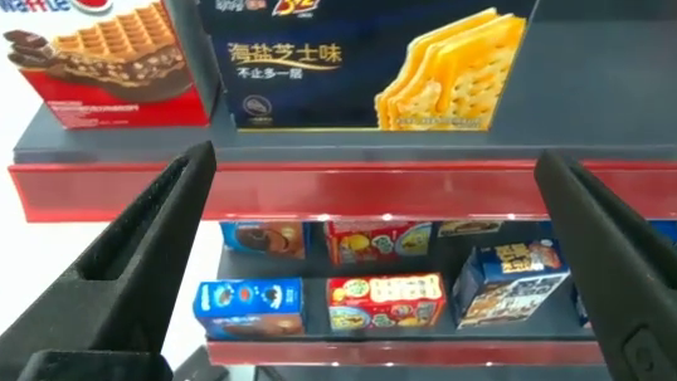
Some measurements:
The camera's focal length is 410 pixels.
- Are the camera and the red wafer box @ (x=91, y=34) less than 10 cm apart?
- no
- Determine the distance from the dark blue cracker box @ (x=366, y=47) to the red wafer box @ (x=91, y=34). Answer in a sentence.
- That's roughly 11.7 cm.
- Length of the straight line joining the spot at pixel (x=300, y=337) and the spot at pixel (x=569, y=214)? Tell me briefly.
- 43.1 cm
- Could you estimate how far the spot at pixel (x=77, y=72) is from the camera? Tell me briefly.
- 19.2 cm or so.
- is the dark blue cracker box @ (x=366, y=47) closer than 30 cm to the camera
- yes
- the spot at pixel (x=569, y=214) further from lens than the spot at pixel (x=271, y=116)
- no
- So how far away from us is the spot at pixel (x=647, y=374) in this picture? Answer in a sentence.
- The spot at pixel (x=647, y=374) sits about 7.9 cm away.
